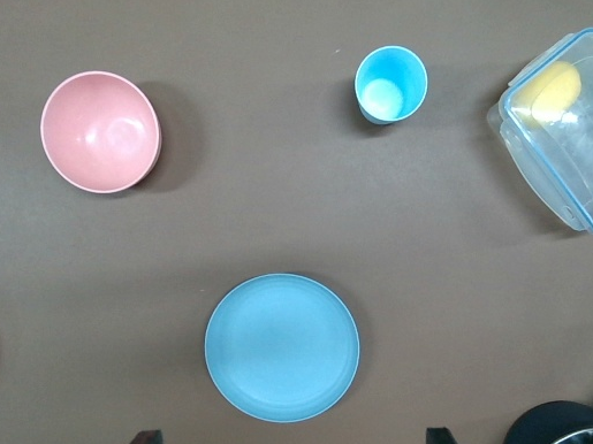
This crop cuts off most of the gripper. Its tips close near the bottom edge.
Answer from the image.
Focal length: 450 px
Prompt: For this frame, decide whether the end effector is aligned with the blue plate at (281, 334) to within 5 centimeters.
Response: no

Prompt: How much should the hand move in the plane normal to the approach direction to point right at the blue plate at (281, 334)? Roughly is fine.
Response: 0.04 meters to the left, 0.07 meters down

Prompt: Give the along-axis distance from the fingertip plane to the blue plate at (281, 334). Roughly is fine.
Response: 0.42 meters

